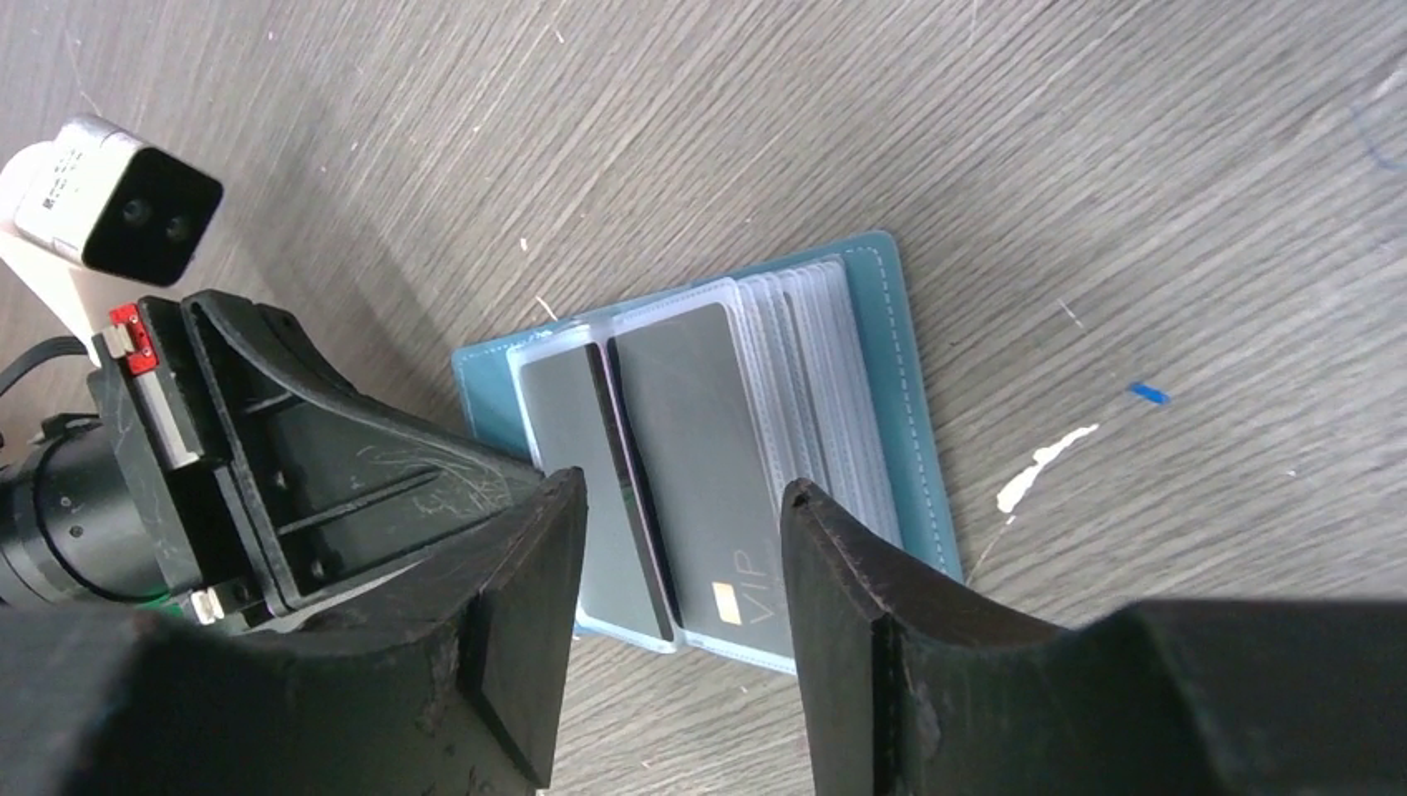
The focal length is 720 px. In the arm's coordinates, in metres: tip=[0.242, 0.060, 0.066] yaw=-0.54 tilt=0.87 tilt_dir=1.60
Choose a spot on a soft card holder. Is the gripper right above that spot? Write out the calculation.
Soft card holder: at (918, 415)
Spot straight below the gripper: (744, 465)
Gap right in the image ≈ 0.034 m
Gap up in the image ≈ 0.011 m
Image right, in the arm's axes = (cos(yaw), sin(yaw)) = (cos(-0.54), sin(-0.54)) = (0.858, -0.514)
Image up, in the arm's axes = (-sin(yaw), cos(yaw)) = (0.514, 0.858)
Move = gap right × image right + gap up × image up = 0.034 × (0.858, -0.514) + 0.011 × (0.514, 0.858) = (0.035, -0.008) m
Goal = tip + move = (0.242, 0.060) + (0.035, -0.008) = (0.277, 0.052) m
Distance to move = √(0.035² + (-0.008)²) = 0.036 m
Lined up (within 0.02 m)? 0.036 ≥ 0.02, so no
